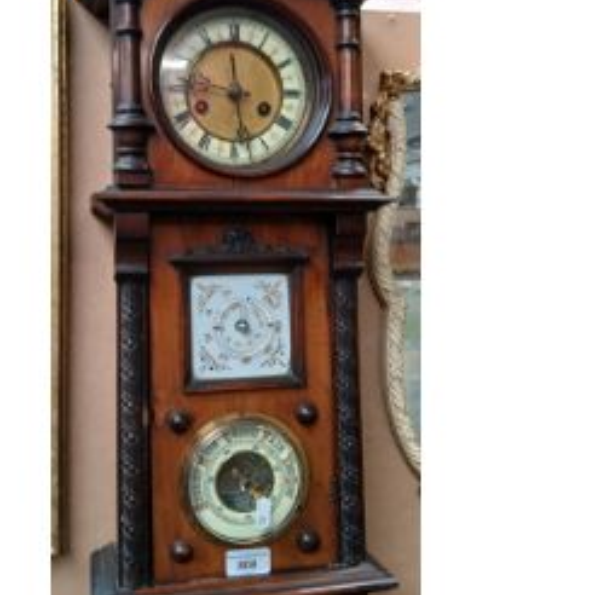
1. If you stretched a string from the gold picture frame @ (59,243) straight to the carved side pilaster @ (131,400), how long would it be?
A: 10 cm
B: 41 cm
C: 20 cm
C
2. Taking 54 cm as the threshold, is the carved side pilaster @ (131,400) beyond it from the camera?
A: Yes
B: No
A
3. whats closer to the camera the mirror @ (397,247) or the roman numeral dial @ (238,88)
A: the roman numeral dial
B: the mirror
A
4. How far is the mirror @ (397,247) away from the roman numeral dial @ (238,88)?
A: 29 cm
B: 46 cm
A
